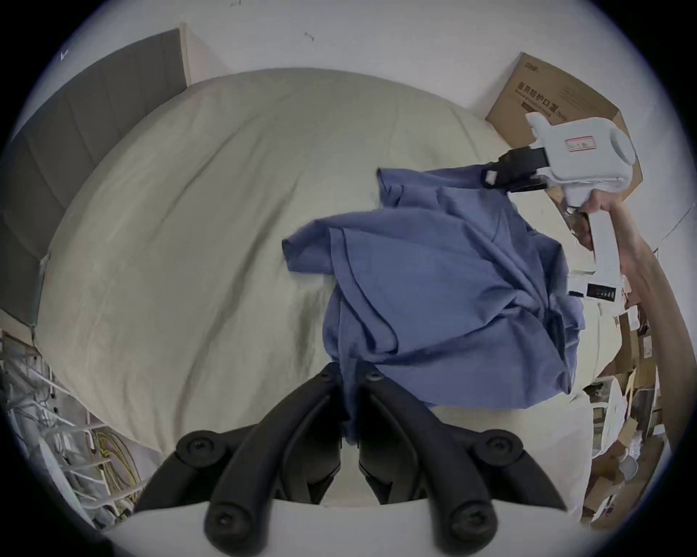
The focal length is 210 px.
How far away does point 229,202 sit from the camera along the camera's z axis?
0.202m

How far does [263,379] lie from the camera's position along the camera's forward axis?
145 millimetres

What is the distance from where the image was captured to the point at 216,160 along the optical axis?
0.230 meters

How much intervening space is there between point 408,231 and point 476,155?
387 millimetres

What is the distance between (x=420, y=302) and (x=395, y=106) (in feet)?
1.764

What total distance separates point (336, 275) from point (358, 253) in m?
0.030

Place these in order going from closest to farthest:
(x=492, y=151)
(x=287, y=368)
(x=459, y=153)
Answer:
(x=287, y=368), (x=459, y=153), (x=492, y=151)

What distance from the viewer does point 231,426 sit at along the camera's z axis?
0.122 metres

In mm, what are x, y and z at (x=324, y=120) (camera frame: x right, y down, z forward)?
(-46, -299, 311)

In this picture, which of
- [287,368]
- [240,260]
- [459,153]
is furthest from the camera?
[459,153]

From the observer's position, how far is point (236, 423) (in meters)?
0.125

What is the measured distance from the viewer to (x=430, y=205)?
0.226 metres

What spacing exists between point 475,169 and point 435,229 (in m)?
0.153

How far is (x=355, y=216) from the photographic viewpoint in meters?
0.201

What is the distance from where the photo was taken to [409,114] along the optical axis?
0.405m

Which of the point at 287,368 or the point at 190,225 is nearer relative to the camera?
the point at 287,368

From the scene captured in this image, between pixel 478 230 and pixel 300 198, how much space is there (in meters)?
0.212

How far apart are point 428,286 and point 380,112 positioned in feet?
1.436

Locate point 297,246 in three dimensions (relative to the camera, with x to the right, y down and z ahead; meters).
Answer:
(-0.048, -0.032, 0.190)

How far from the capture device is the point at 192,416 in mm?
117

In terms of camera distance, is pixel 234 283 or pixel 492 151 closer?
pixel 234 283

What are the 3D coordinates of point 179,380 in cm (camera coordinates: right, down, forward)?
(-14.7, 8.8, 12.5)

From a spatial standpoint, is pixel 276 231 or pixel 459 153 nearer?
pixel 276 231
